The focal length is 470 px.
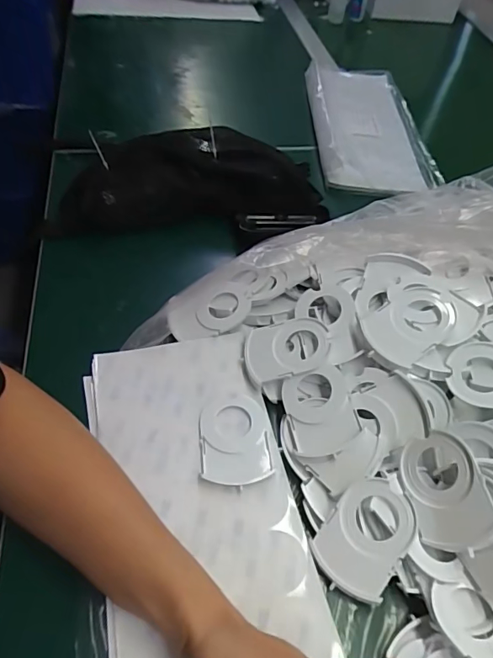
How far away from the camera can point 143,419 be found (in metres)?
0.394

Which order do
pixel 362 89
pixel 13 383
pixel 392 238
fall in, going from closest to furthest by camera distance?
1. pixel 13 383
2. pixel 392 238
3. pixel 362 89

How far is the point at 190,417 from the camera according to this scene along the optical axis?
0.399 m

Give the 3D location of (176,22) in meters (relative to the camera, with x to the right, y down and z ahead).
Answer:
(-0.145, -0.631, 0.972)

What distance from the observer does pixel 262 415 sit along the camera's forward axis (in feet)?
1.326

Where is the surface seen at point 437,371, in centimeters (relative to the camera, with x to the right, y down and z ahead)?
(15.3, 3.4, 37.8)

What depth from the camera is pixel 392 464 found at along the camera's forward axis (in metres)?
0.370

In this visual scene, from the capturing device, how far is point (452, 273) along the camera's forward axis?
0.439 metres

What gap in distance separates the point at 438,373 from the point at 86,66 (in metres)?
0.798

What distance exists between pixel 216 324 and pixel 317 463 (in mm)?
157

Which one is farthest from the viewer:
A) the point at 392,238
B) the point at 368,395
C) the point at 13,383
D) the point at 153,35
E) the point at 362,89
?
the point at 153,35

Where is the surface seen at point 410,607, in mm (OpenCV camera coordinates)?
(114, 194, 329)

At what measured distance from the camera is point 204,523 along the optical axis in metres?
0.347

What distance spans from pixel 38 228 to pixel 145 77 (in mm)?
836

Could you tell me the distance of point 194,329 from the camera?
0.445 metres

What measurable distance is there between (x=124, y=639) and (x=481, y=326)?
1.142ft

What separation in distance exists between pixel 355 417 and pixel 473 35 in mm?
1187

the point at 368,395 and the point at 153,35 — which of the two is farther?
the point at 153,35

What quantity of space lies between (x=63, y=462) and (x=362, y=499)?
0.690 feet

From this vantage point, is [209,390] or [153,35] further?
[153,35]

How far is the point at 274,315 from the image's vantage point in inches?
17.88

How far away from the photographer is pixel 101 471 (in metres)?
0.313

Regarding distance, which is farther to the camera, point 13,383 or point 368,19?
point 368,19
